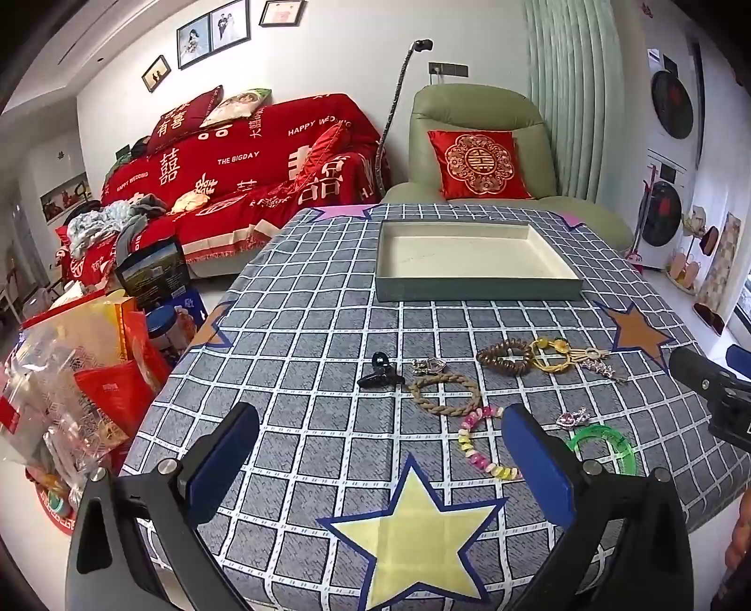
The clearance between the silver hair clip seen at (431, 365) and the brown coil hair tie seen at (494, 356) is 33 millimetres.
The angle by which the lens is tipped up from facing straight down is 54°.
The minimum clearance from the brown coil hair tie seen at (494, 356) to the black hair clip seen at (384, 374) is 76 millimetres.
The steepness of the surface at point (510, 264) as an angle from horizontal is 1°.
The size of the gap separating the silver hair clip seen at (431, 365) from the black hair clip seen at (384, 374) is 17 millimetres.
